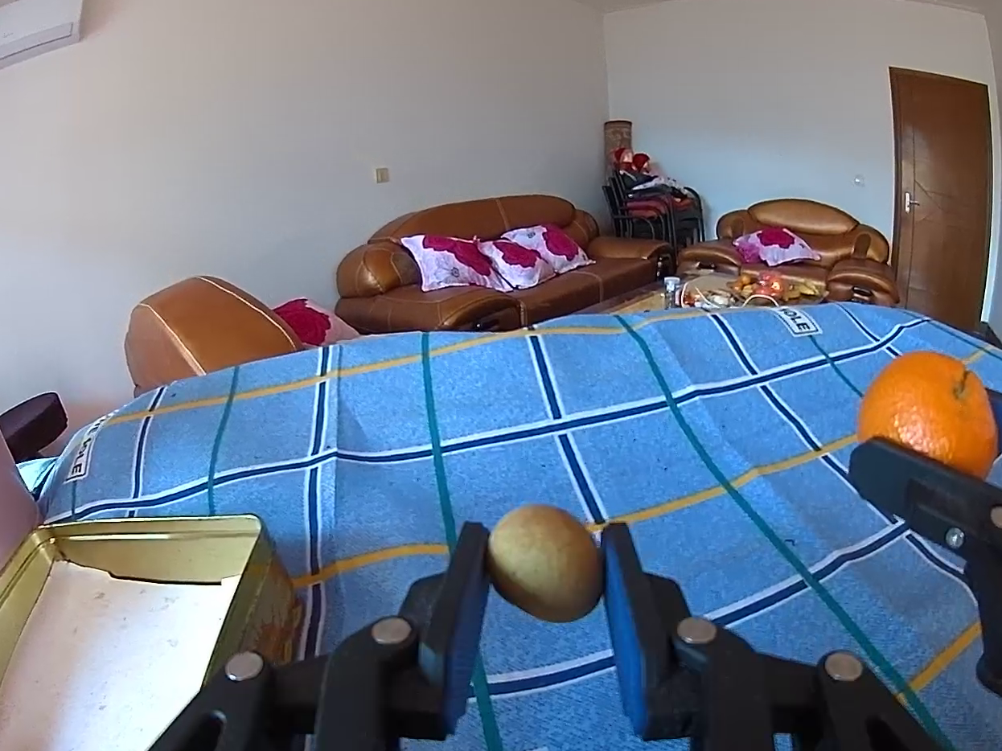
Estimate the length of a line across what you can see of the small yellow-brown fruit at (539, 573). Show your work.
Physical size: about 2.4 cm
Opposite edges: (519, 607), (574, 518)
Apparent size = sqrt((574 - 519)^2 + (607 - 518)^2) = 105 px
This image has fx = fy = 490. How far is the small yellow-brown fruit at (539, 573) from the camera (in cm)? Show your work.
Distance = focal length * physical size / apparent size = 490 * 2.4 / 105 = 11.2 cm
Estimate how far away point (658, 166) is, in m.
3.950
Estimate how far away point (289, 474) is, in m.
0.277
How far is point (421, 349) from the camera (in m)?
0.345
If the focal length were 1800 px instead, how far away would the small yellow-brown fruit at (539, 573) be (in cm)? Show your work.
Distance = focal length * physical size / apparent size = 1800 * 2.4 / 105 = 41.1 cm
